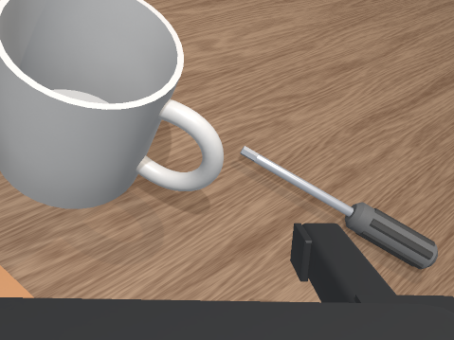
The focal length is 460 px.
how much left or right till im lined up with the spot at pixel (23, 138)
Use a full sentence.
=> With respect to the gripper tips, the lateral displacement of the spot at pixel (23, 138) is 5.4 centimetres to the left.
For the screwdriver, what's the left/right correction for the gripper? Use a full sentence.
=> Centering the tool tip on the screwdriver calls for a sideways translation of 12.3 centimetres to the right.
how far to the mug from gripper tips in each direction
Use a full sentence.
=> The gripper-frame move from the fingertips to the mug is 3.6 centimetres to the left, 4.7 centimetres up and 12.3 centimetres forward.
in the cam frame, jaws up or down toward the spot at pixel (51, 16)
Use a full sentence.
=> For the jaws to point directly at the spot at pixel (51, 16), the camera frame direction is up.
How should the TCP move vertically in its camera image, up or down, to point straight at the spot at pixel (23, 138)? Use a full sentence.
=> Pointing the TCP at the spot at pixel (23, 138) means moving it in the image up.
Give the horizontal offset in the image from the fingertips to the spot at pixel (51, 16). Use a full sentence.
=> The lateral offset of the spot at pixel (51, 16) from the gripper fingertips is 5.0 centimetres to the left.
